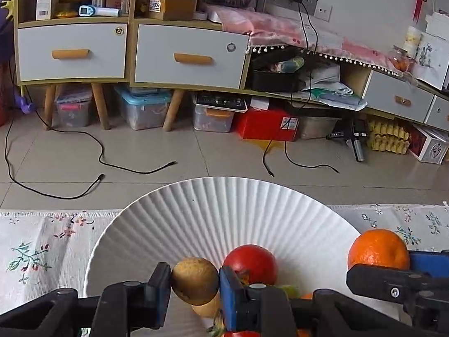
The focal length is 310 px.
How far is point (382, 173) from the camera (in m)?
1.119
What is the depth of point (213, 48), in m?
0.895
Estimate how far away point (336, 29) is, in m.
1.129
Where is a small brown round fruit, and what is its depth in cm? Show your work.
Position in the image: (195, 278)
Edge pixels: (194, 258), (194, 305)
Apparent span = 305 - 258 = 47 px
Real span ≈ 2.3 cm
Distance from the camera = focal length · real span / apparent span = 310 · 2.3 / 47 = 15.2 cm
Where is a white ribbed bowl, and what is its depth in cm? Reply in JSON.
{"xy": [206, 216], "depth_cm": 24.3}
